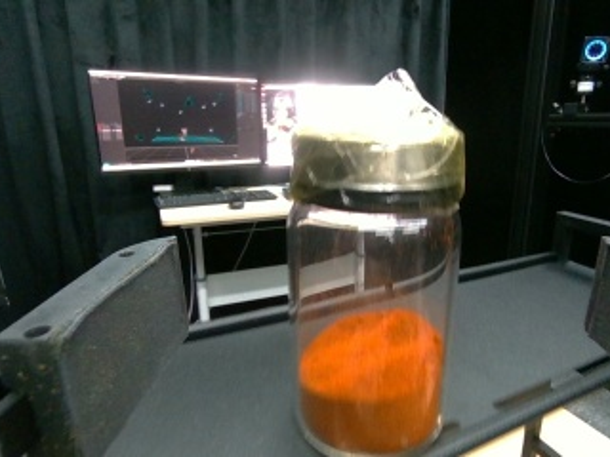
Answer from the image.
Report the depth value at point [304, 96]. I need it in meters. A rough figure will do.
about 1.7 m
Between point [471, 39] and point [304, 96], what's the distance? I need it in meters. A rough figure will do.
about 0.7 m
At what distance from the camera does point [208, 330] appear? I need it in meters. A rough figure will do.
about 0.2 m
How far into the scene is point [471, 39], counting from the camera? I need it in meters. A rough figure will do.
about 1.5 m
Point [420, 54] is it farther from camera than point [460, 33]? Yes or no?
yes
